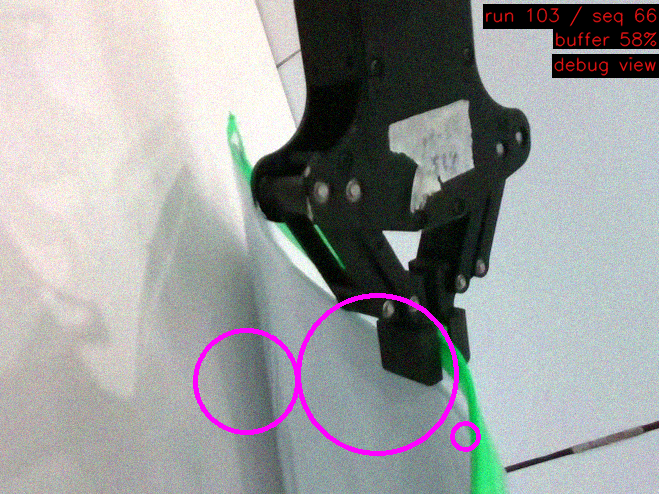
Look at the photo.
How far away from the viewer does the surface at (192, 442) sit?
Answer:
12.2 inches
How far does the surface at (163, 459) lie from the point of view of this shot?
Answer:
11.4 inches
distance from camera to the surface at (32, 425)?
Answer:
9.8 inches
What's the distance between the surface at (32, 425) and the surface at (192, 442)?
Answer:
3.2 inches
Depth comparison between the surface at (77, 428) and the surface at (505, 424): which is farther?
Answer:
the surface at (505, 424)
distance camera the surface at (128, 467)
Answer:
10.8 inches
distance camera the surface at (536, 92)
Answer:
18.6 inches
